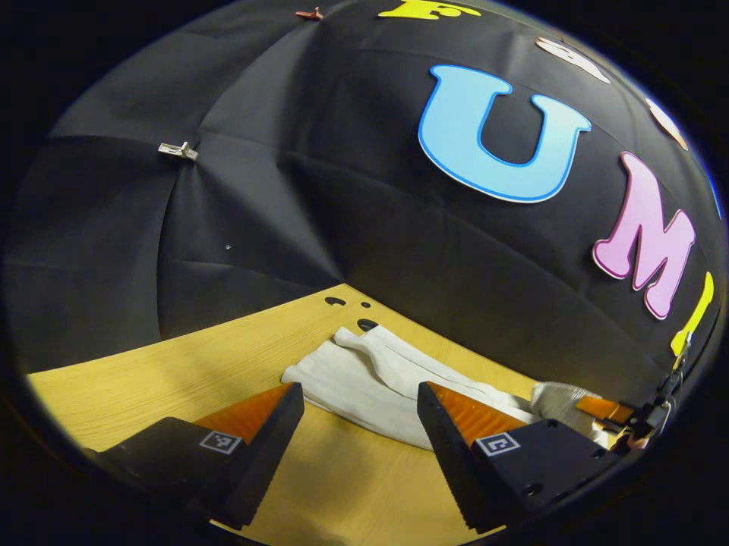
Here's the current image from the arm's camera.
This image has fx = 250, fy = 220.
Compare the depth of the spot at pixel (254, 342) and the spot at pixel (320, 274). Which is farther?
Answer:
the spot at pixel (320, 274)
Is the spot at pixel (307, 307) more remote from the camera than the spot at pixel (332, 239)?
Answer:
no
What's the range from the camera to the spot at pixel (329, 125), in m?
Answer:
around 0.449 m
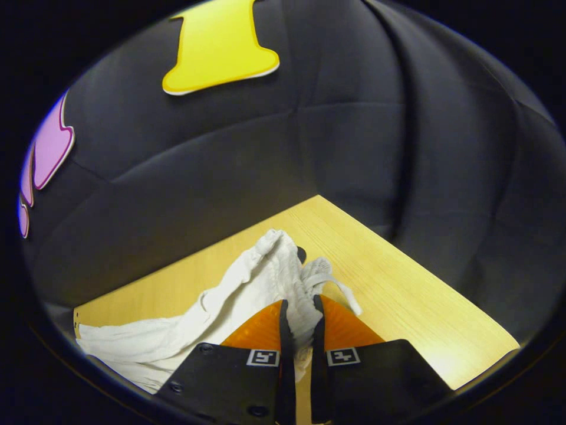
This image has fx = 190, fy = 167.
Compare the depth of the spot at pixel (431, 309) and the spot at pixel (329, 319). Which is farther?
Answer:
the spot at pixel (431, 309)
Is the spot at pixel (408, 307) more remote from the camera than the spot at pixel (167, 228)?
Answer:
no
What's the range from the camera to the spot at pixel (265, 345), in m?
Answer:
around 0.062 m
